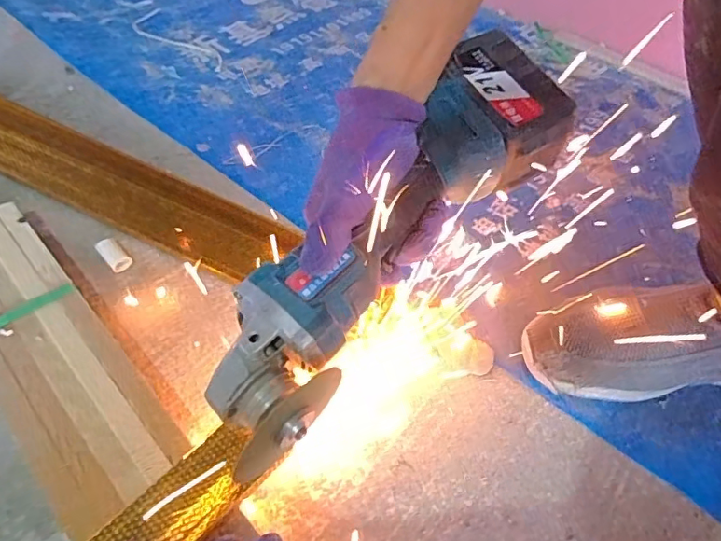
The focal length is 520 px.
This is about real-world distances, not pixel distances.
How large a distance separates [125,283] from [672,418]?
0.512 metres

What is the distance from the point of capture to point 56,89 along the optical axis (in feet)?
2.365

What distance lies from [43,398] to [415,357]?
0.290m

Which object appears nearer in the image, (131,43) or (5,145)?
(5,145)

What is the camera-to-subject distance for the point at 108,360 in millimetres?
418

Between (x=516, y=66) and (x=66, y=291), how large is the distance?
41.6cm

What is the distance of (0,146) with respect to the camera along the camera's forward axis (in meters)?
0.589

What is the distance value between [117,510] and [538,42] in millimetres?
892

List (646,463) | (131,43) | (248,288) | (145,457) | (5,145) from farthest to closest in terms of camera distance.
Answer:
(131,43), (5,145), (646,463), (145,457), (248,288)

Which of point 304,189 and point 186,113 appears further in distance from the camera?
point 186,113

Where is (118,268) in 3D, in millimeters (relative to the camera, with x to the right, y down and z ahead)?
(-232, -2, 518)

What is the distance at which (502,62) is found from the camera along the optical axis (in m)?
0.412

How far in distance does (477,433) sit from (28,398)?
343 mm

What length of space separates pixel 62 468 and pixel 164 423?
2.67 inches

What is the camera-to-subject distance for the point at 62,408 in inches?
15.44

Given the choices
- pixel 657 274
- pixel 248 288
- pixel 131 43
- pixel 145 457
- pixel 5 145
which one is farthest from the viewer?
pixel 131 43

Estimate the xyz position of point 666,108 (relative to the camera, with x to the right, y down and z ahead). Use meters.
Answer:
(0.457, -0.242, 0.762)

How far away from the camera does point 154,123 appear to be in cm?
68.8

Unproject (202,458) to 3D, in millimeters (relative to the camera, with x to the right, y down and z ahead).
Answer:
(-104, 124, 352)

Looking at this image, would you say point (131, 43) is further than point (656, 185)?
Yes

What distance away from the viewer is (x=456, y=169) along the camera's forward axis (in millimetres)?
390

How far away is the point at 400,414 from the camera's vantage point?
43.4 cm

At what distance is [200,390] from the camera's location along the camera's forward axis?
0.440 m
